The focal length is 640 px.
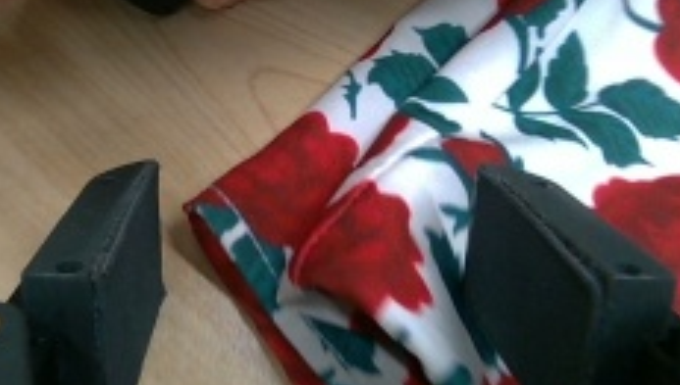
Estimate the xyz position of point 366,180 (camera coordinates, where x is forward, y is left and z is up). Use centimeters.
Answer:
(11.3, -0.4, 0.2)

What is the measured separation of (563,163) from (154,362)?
7.7cm

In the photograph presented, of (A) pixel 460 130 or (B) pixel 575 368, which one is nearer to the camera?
(B) pixel 575 368

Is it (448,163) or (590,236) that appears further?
(448,163)

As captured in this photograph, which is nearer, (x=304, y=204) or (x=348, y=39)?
(x=304, y=204)

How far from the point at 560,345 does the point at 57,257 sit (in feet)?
0.185

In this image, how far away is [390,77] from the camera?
13.3 cm

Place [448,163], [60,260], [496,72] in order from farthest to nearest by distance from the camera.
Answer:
[496,72]
[448,163]
[60,260]

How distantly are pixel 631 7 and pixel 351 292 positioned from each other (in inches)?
3.94

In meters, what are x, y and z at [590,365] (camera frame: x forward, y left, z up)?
(0.072, -0.026, -0.018)

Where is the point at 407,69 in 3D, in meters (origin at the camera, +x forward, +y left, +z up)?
(0.136, -0.014, 0.026)

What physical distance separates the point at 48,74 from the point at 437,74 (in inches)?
3.22

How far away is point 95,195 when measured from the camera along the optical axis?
0.263 ft

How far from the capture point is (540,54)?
14.0cm

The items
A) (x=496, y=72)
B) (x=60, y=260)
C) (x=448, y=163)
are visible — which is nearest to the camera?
(x=60, y=260)

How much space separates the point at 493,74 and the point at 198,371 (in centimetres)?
8.2

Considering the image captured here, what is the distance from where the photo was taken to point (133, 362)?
77 millimetres

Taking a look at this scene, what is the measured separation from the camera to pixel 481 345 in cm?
9.4

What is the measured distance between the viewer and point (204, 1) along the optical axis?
13.9cm

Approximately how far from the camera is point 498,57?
5.37 inches

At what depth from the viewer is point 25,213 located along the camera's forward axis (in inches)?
4.42

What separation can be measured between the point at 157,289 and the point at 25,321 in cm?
4.5

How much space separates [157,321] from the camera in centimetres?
10.8
